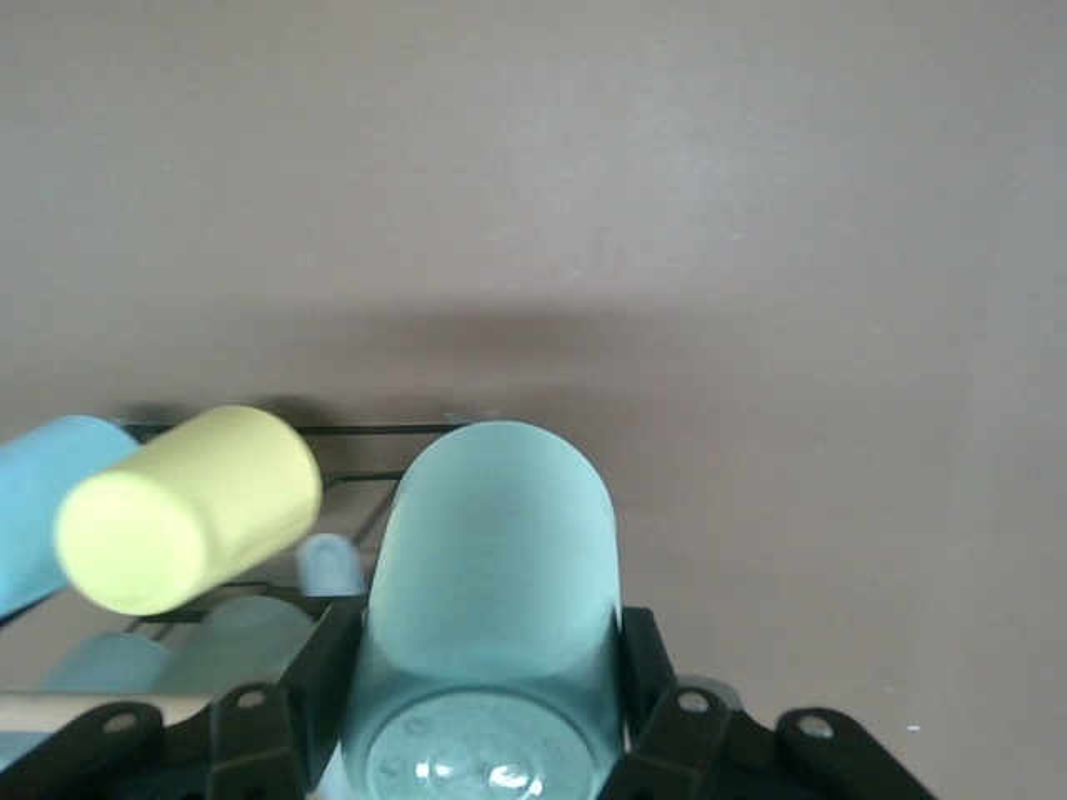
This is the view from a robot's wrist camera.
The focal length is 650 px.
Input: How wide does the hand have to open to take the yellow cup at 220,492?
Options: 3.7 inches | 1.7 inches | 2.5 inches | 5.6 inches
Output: 2.5 inches
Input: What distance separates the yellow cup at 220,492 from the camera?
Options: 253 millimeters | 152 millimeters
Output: 253 millimeters
